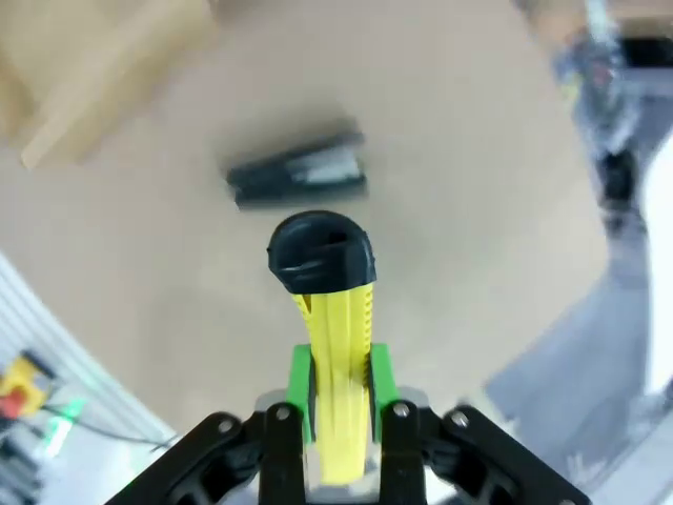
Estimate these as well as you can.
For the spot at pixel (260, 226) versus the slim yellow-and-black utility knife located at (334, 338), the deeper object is the spot at pixel (260, 226).
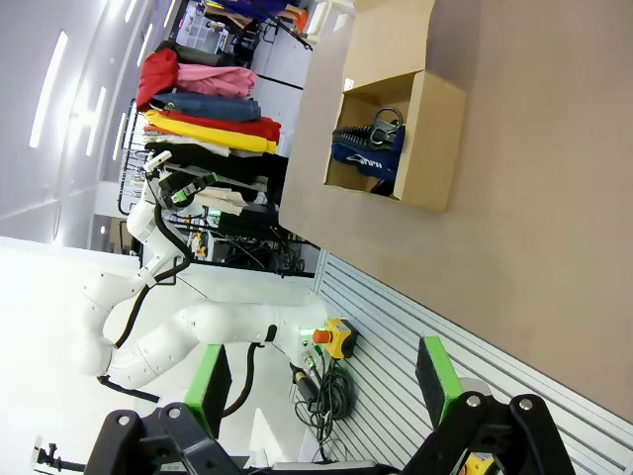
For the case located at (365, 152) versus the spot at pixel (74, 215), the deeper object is the spot at pixel (74, 215).
